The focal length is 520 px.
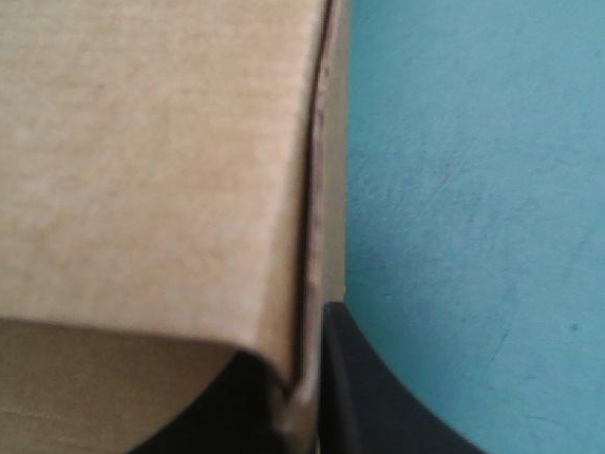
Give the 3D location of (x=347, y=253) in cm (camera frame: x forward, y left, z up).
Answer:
(32.8, -2.8, -1.7)

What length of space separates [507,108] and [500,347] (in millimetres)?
145

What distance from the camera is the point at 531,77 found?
12.76 inches

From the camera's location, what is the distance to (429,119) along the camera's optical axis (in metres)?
0.333

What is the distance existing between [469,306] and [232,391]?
0.253m

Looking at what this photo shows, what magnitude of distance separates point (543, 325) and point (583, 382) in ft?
0.114

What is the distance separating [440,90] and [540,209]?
9.6 centimetres

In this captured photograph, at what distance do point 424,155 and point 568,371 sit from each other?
0.146 meters

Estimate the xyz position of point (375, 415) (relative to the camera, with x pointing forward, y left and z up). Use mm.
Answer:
(76, -10, -27)

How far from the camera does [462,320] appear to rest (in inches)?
12.17

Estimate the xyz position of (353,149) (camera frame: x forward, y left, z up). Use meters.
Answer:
(0.339, -0.033, 0.051)

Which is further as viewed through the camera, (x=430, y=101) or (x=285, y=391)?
(x=430, y=101)

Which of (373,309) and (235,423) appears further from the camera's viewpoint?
(373,309)

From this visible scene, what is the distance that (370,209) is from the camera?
1.084 feet

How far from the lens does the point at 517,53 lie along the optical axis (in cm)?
32.8

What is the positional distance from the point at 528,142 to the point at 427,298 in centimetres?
11.4

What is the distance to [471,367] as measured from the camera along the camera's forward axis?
304 millimetres

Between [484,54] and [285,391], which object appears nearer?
[285,391]

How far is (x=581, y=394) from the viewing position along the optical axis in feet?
0.957

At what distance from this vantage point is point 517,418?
0.968 feet

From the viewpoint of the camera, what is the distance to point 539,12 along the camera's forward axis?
329 mm
